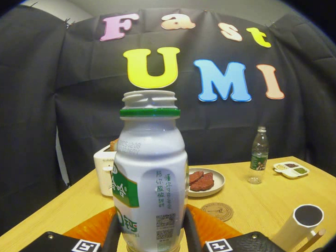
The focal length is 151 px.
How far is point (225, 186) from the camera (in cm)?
45.3
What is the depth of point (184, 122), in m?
0.739
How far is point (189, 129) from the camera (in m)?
0.746
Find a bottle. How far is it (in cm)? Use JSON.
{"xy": [150, 182], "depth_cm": 8.5}
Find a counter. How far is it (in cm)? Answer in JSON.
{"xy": [261, 206], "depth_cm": 30.0}
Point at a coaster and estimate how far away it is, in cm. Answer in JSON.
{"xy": [217, 210], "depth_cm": 32.7}
